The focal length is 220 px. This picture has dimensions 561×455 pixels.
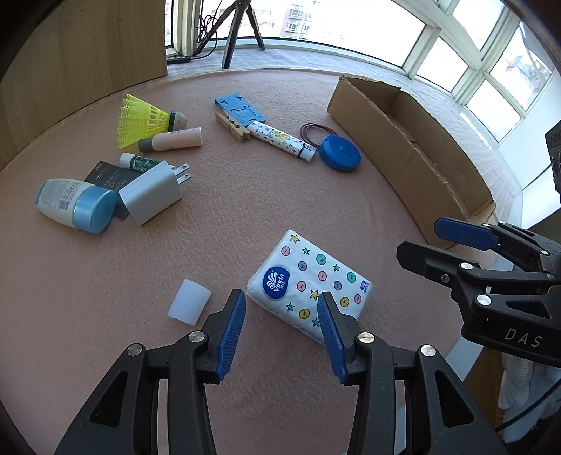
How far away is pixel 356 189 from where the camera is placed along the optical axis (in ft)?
0.72

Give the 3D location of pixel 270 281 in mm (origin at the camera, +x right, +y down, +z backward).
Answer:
(-7, 27, -134)

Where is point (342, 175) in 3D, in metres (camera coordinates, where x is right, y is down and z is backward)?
(0.066, -0.070, -0.224)

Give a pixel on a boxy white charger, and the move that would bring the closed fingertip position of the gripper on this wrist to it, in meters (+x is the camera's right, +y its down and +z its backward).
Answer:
(153, 193), offset (-0.098, -0.070, -0.011)

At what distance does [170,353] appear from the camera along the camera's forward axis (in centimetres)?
6.7

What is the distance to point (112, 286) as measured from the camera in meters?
0.13

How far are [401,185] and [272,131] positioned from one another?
0.524 feet

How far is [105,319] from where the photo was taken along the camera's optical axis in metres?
0.12

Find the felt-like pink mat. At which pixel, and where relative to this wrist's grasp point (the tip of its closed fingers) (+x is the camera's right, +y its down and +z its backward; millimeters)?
(245, 210), offset (-30, -59, -52)

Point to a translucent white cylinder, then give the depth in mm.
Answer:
[188, 302], 132 mm

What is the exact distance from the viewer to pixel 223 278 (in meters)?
0.15

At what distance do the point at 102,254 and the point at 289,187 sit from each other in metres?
0.18

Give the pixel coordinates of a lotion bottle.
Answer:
(75, 208)

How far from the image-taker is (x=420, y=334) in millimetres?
164

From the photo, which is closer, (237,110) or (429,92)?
(237,110)

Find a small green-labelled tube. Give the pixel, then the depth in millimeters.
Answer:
(138,161), 166 millimeters

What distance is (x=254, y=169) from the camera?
0.667 ft

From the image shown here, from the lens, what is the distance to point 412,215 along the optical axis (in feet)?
0.72

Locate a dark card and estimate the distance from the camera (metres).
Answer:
(105, 175), 0.167 metres

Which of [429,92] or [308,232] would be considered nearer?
[308,232]

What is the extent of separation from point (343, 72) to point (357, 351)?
0.55 meters

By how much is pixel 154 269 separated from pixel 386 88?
415 mm

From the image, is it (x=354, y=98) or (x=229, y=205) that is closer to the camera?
(x=229, y=205)
